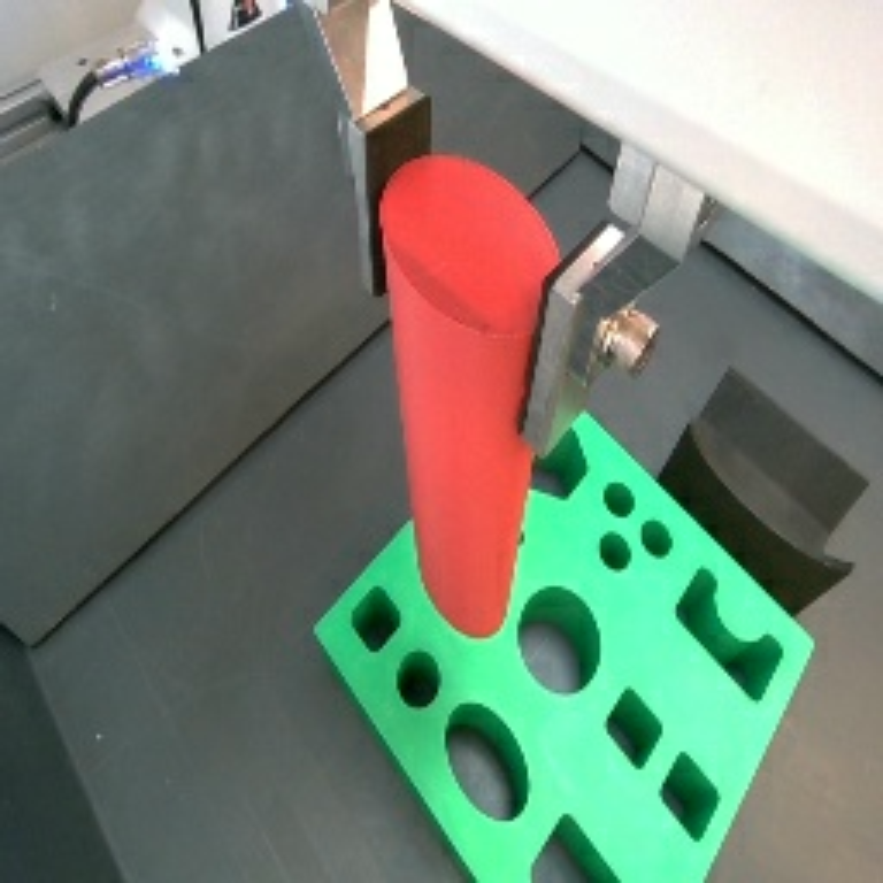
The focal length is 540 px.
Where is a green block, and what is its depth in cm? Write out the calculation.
Pixel: (643, 770)
Opposite edges: (438, 818), (713, 543)
Apparent size = √((713 - 438)² + (818 - 543)²) = 389 px
Actual size ≈ 22.8 cm
Distance from the camera = focal length × actual size / apparent size = 540 × 22.8 / 389 = 31.7 cm
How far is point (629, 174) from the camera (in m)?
0.104
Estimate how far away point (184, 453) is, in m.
0.413
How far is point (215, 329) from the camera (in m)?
0.417
